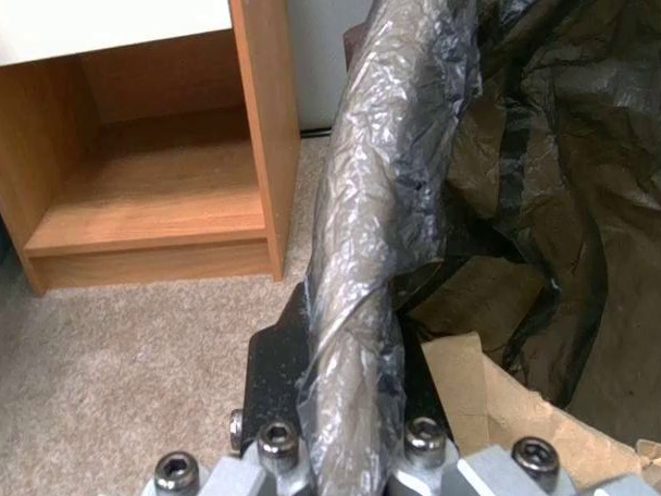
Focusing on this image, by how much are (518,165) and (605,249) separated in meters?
0.050

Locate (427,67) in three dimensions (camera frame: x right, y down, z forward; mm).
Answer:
(20, -29, 117)

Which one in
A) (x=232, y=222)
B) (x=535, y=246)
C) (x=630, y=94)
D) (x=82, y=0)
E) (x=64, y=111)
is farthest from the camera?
(x=64, y=111)

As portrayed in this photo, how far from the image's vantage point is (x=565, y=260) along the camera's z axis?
224 millimetres

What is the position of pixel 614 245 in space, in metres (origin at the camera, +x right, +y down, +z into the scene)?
(0.111, -0.001, 0.220)

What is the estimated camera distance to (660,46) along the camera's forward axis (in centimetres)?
18.0

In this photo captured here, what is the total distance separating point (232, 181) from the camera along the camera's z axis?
2.523 feet

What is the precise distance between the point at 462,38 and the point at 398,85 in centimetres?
2.2

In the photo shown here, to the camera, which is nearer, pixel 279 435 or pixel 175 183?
pixel 279 435

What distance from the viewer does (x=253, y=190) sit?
2.448ft

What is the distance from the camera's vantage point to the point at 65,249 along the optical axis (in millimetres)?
709

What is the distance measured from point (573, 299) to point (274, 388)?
6.31 inches

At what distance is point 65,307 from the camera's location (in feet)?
2.376

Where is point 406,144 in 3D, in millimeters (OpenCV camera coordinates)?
(15, -16, 114)

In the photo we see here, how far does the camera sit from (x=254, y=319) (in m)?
0.678

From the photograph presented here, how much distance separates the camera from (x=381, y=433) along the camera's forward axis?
0.100 m

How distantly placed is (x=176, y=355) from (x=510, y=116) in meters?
0.536

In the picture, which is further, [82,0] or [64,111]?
[64,111]

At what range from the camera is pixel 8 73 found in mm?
690

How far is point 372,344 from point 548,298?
14.8 cm

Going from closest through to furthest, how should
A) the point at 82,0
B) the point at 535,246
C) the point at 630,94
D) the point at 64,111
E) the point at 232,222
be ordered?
the point at 630,94
the point at 535,246
the point at 82,0
the point at 232,222
the point at 64,111

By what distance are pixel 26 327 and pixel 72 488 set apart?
0.249 metres

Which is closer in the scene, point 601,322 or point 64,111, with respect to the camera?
point 601,322
